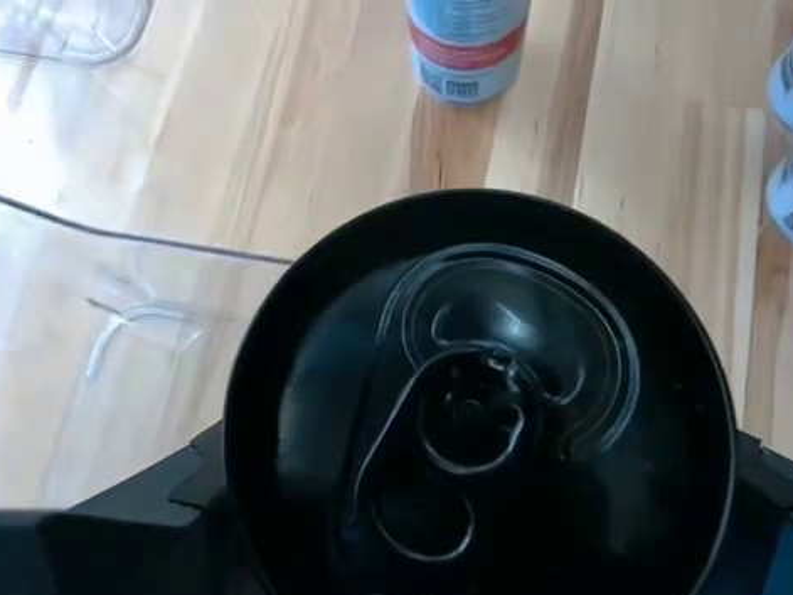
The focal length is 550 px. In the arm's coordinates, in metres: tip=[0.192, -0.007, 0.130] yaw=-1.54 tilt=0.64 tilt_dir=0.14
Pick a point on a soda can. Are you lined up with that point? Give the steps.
Soda can: at (475, 396)
Spot straight below the gripper: (466, 402)
Error right in the image: about 0.001 m
Error up in the image: about -0.004 m
Image right, in the arm's axes = (cos(yaw), sin(yaw)) = (cos(-1.54), sin(-1.54)) = (0.031, -1.000)
Image up, in the arm's axes = (-sin(yaw), cos(yaw)) = (1.000, 0.031)
Move = error right * image right + error up * image up = 0.001 * (0.031, -1.000) + (-0.004) * (1.000, 0.031) = (-0.004, -0.001) m
Target = tip + move = (0.192, -0.007) + (-0.004, -0.001) = (0.188, -0.008) m
Distance to move = sqrt((-0.004)^2 + (-0.001)^2) = 0.004 m
Lined up (within 0.02 m)? 0.004 < 0.02, so yes
